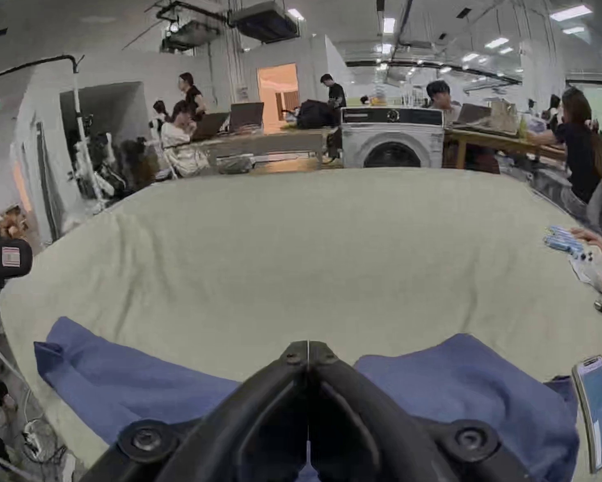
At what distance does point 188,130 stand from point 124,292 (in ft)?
6.585

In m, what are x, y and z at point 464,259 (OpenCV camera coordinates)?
(0.278, 0.031, 0.333)

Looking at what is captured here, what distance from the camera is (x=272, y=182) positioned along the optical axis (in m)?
0.887

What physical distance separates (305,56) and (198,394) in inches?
266.14

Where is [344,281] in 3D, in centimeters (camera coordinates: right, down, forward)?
(6.2, 5.9, 32.7)

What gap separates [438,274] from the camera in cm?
31.3

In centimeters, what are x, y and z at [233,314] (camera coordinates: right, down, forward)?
(-8.9, 9.7, 29.0)

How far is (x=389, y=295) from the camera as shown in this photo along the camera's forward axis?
0.957ft

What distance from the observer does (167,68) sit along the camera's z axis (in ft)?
12.624

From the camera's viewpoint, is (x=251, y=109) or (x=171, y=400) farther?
(x=251, y=109)

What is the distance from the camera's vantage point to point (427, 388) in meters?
0.166

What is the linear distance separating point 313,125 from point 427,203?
86.0cm

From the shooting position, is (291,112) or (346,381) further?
(291,112)

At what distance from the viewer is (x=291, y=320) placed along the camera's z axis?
10.84 inches

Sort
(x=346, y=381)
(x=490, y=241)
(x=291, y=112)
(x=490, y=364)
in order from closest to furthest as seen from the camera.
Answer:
1. (x=346, y=381)
2. (x=490, y=364)
3. (x=490, y=241)
4. (x=291, y=112)

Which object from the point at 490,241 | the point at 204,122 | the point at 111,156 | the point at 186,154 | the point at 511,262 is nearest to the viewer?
the point at 511,262

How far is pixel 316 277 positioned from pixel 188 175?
183.2 centimetres

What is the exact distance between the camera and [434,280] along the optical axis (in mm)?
302

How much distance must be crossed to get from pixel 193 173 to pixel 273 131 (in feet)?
3.044

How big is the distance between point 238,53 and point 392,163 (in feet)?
20.667

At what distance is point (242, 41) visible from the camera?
4.739 metres

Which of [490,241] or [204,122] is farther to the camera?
[204,122]

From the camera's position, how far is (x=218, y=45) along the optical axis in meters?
4.442
